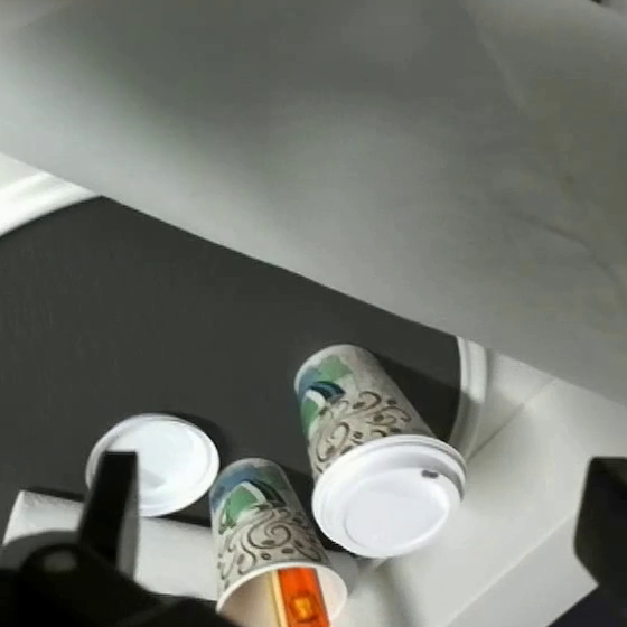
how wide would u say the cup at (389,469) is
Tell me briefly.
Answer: My estimate is 0.081 m.
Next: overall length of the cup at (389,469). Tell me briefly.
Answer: close to 0.135 m
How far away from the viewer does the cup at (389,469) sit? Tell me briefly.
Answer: About 0.452 m.
